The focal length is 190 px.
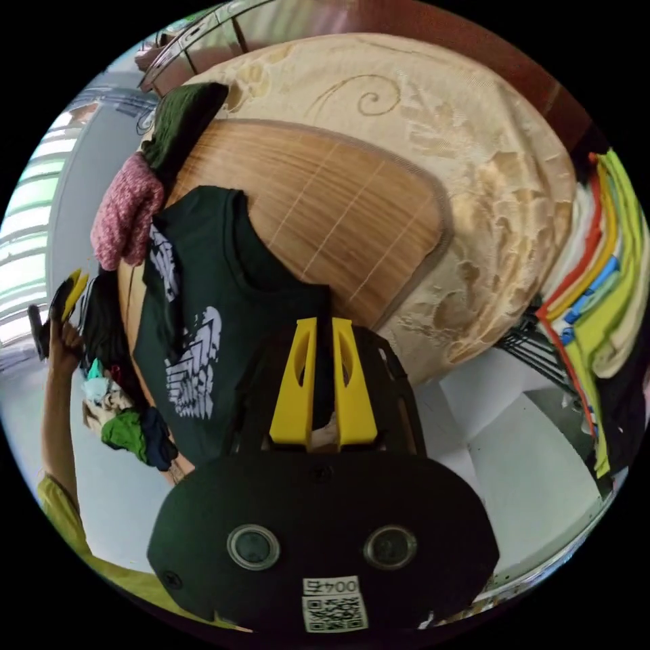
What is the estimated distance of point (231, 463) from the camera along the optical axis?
4.6 cm

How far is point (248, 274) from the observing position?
274 millimetres

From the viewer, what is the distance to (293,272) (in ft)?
0.836

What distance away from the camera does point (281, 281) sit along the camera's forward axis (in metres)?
0.259
